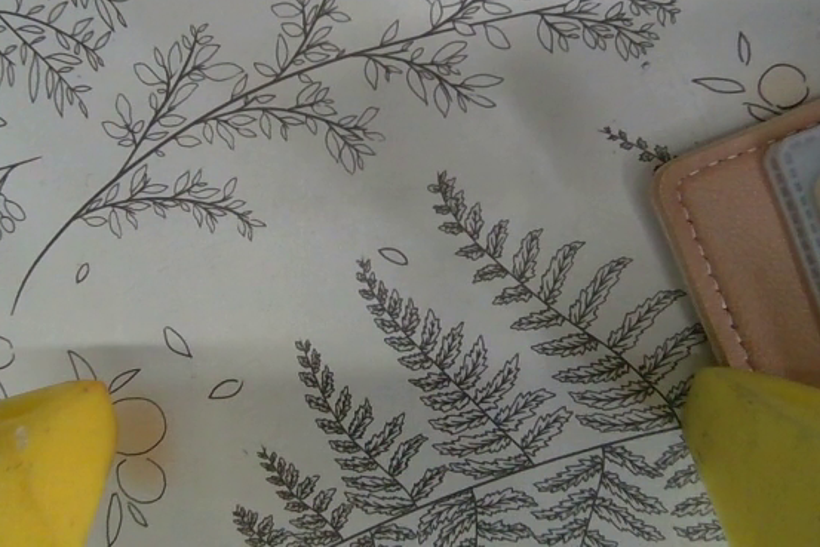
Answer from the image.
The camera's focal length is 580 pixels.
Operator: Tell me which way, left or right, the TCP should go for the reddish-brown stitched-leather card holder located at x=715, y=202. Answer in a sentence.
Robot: Relative to my fingers, the reddish-brown stitched-leather card holder is on my right.
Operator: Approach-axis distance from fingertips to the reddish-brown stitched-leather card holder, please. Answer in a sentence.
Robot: Depth-wise, along the approach, the reddish-brown stitched-leather card holder lies in front of the fingers by 1.1 cm.
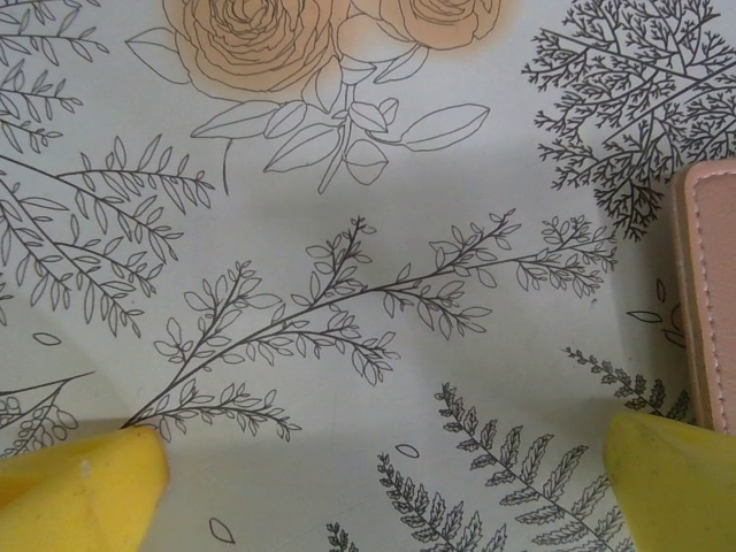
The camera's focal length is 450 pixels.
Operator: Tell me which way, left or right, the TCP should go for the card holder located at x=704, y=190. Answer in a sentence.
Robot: Relative to my fingers, the card holder is on my right.
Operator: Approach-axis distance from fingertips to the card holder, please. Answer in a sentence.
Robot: Depth-wise, along the approach, the card holder lies in front of the fingers by 2.2 cm.
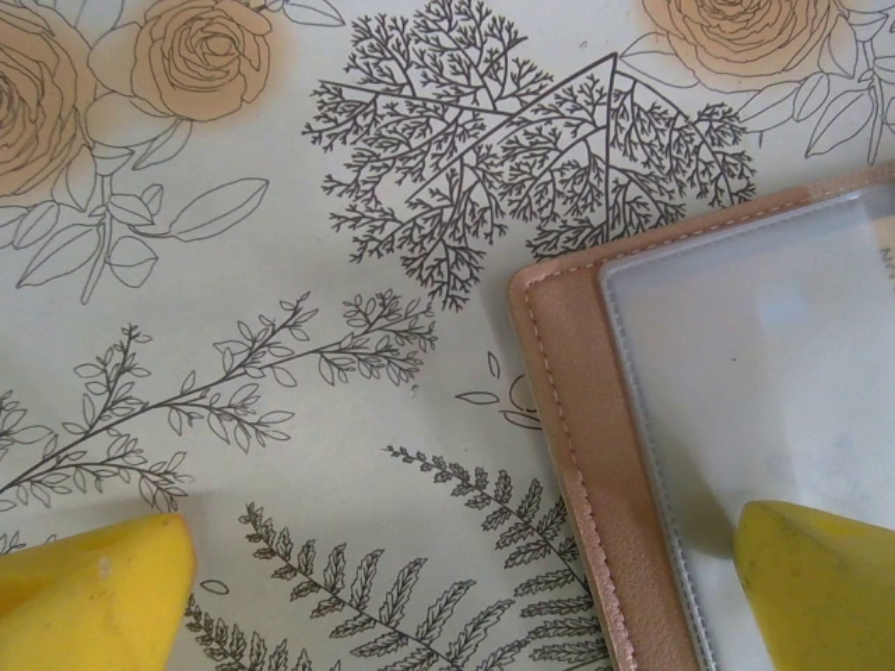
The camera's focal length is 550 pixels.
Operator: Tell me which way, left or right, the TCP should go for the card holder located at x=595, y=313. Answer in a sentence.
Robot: Relative to my fingers, the card holder is on my right.
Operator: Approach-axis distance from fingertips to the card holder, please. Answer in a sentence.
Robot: Depth-wise, along the approach, the card holder lies in front of the fingers by 2.3 cm.
